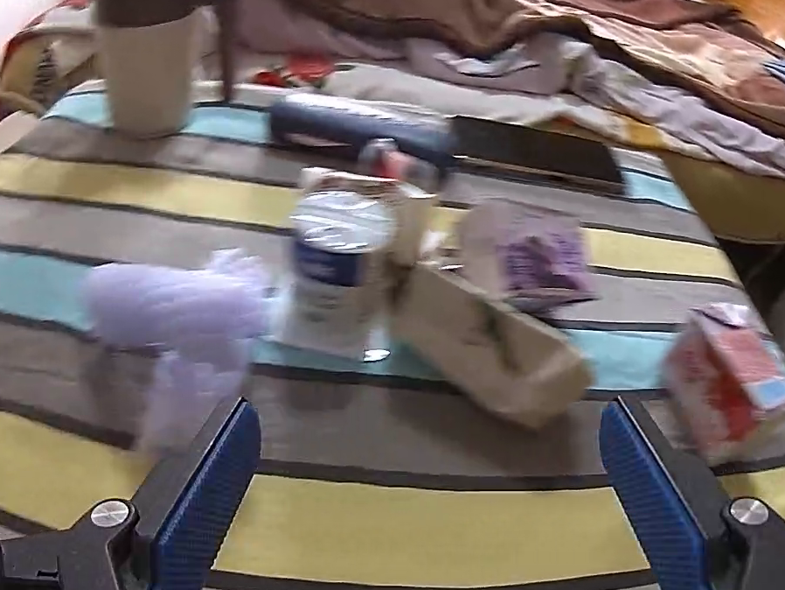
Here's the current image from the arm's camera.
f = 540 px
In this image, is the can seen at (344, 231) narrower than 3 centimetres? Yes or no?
no

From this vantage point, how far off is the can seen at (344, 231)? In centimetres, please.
23.6

